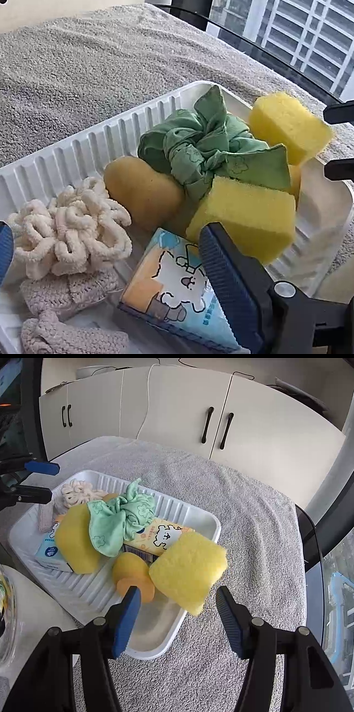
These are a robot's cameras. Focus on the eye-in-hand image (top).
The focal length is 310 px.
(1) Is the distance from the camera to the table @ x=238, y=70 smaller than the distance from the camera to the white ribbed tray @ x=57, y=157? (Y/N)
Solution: N
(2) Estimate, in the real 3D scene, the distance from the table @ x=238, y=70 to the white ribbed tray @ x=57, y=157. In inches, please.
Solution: Best guess: 11.5 in.
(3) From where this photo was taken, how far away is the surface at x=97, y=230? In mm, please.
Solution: It's about 159 mm away.
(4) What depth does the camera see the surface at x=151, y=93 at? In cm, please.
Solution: 31.9 cm.
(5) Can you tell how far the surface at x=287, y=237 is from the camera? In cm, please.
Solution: About 15.8 cm.
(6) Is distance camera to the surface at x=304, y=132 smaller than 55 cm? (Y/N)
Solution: Y
